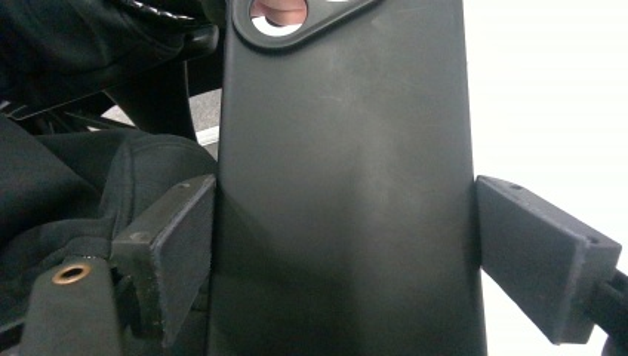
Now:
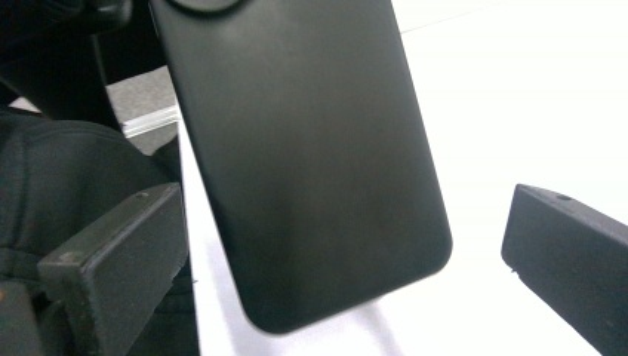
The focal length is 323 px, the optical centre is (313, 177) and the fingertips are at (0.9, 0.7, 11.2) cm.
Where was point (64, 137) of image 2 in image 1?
[161, 149]
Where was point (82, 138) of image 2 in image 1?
[175, 151]
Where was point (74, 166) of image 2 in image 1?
[170, 175]
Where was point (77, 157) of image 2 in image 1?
[172, 168]
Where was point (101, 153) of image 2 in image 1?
[190, 164]
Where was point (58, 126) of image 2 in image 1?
[156, 140]
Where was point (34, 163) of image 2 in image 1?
[139, 171]
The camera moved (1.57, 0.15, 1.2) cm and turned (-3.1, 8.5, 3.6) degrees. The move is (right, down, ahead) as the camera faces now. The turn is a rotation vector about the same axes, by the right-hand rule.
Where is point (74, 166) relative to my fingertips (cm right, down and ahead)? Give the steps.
In image 1: (170, 175)
Lens distortion: small
With the camera's turn undone = (170, 175) rotated by (3.1, -8.5, -3.6) degrees = (108, 168)
Parallax in x = 108 - 74 = 34 px
Pixels from centre = 108 - 313 = -205 px
Depth = (focal length × move right - pixels from centre × move ahead) / parallax = (323 × 1.57 - (-205) × 1.2) / 34 = (507.11 - (-246)) / 34 = 753.11 / 34 = 22.2 cm
Right of the camera ≈ -16.6 cm
Down from the camera ≈ -0.7 cm
From the fingertips = (right, down, depth) - fingertips = (-16.6, -0.7, 22.2) - (0.9, 0.7, 11.2) = (-17.5, -1.4, 11.0) cm
If I closed now, would that point be between the fingertips? no
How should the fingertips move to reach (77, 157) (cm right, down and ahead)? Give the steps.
In image 1: (172, 168)
Lens distortion: small
With the camera's turn undone = (172, 168) rotated by (3.1, -8.5, -3.6) degrees = (109, 160)
Parallax in x = 109 - 77 = 32 px
Pixels from centre = 109 - 313 = -204 px
Depth = (focal length × move right - pixels from centre × move ahead) / parallax = (323 × 1.57 - (-204) × 1.2) / 32 = (507.11 - (-244.8)) / 32 = 751.91 / 32 = 23.5 cm
Right of the camera = (x - centre x) × depth / focal length = (77 - 313) × 23.5 / 323 = -17.2 cm
Down from the camera = (y - centre y) × depth / focal length = (157 - 177) × 23.5 / 323 = -1.5 cm
From the fingertips = (right, down, depth) - fingertips = (-17.2, -1.5, 23.5) - (0.9, 0.7, 11.2) = (-18.1, -2.2, 12.3) cm
If I closed now, would that point be between the fingertips? no
